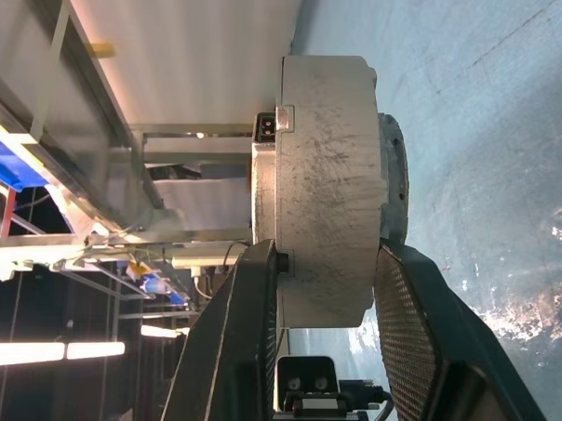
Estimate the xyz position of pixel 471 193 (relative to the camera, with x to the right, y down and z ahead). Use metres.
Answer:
(0.109, -0.010, 0.207)

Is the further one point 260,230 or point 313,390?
point 313,390

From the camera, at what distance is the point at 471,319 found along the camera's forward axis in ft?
0.217

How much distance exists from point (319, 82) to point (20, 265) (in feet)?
3.500

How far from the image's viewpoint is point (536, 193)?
164 mm

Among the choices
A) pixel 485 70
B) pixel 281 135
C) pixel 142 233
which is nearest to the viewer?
pixel 281 135

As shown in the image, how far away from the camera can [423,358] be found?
2.52 inches

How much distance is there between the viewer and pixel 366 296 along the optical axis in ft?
0.323

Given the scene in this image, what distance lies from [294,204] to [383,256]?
0.081 ft

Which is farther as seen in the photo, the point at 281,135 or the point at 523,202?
the point at 523,202

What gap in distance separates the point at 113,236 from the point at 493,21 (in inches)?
36.48

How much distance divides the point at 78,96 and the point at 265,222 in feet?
2.395

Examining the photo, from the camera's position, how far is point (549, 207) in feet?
0.518

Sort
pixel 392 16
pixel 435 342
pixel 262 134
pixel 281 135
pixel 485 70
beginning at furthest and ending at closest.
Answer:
pixel 392 16
pixel 485 70
pixel 262 134
pixel 281 135
pixel 435 342

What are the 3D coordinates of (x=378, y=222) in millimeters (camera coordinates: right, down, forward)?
(24, 3, 90)

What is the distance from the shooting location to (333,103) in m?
0.096

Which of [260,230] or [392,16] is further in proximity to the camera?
[392,16]

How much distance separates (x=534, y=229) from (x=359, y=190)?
0.408 ft

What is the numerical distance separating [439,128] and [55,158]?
0.562m

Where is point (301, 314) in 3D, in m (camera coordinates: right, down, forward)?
(0.006, 0.029, 0.103)

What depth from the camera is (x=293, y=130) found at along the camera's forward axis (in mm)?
93

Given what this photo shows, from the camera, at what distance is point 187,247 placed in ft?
3.369

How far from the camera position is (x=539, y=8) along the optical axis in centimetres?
15.8
